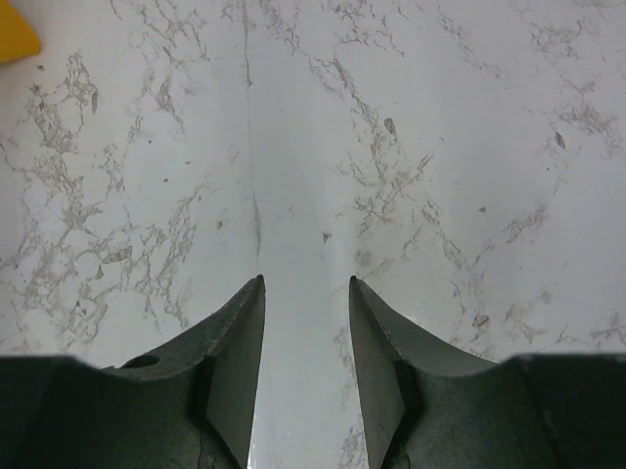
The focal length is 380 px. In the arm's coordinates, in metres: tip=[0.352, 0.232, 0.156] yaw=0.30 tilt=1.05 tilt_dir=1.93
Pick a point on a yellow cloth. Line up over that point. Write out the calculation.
Yellow cloth: pixel (18, 39)
Spot straight below the gripper: (327, 296)
Offset right in the picture ≈ -0.258 m
Offset up in the picture ≈ 0.218 m
Picture right, in the arm's axes = (cos(yaw), sin(yaw)) = (cos(0.30), sin(0.30)) = (0.955, 0.296)
Picture up, in the arm's axes = (-sin(yaw), cos(yaw)) = (-0.296, 0.955)
Move = offset right × picture right + offset up × picture up = -0.258 × (0.955, 0.296) + 0.218 × (-0.296, 0.955) = (-0.311, 0.132) m
Target = tip + move = (0.352, 0.232) + (-0.311, 0.132) = (0.041, 0.364) m
Length of the move = √((-0.311)² + 0.132²) = 0.338 m
Lined up already (within 0.02 m)? 0.338 ≥ 0.02, so no
